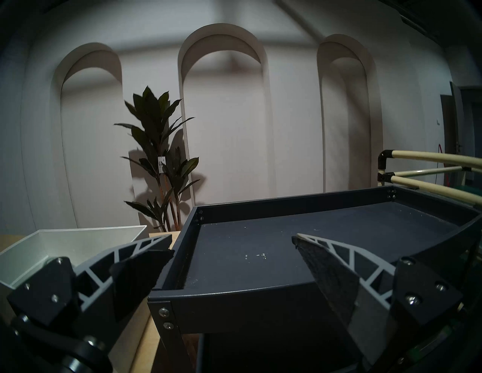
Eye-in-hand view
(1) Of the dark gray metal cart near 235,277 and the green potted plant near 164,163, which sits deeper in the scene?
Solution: The green potted plant
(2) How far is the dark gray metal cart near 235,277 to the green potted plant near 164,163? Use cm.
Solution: 129.1 cm
